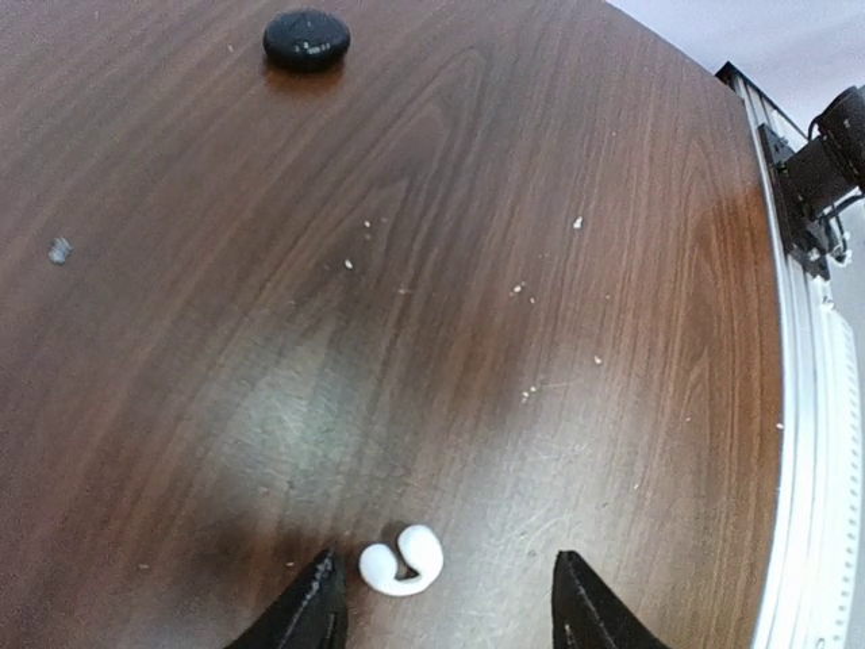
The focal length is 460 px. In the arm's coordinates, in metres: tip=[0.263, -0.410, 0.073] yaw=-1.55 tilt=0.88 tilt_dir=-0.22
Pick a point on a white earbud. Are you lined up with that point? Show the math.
White earbud: pixel (419, 544)
Going straight down, the gripper lands at: (404, 558)
Error right in the picture ≈ 0.006 m
Error up in the picture ≈ 0.005 m
Picture right, in the arm's axes = (cos(yaw), sin(yaw)) = (cos(-1.55), sin(-1.55)) = (0.021, -1.000)
Picture up, in the arm's axes = (-sin(yaw), cos(yaw)) = (1.000, 0.021)
Move = error right × picture right + error up × picture up = 0.006 × (0.021, -1.000) + 0.005 × (1.000, 0.021) = (0.005, -0.006) m
New position = tip + move = (0.263, -0.410) + (0.005, -0.006) = (0.268, -0.416) m
Distance to move = √(0.005² + (-0.006)²) = 0.008 m
Lined up (within 0.02 m)? 0.008 < 0.02, so yes
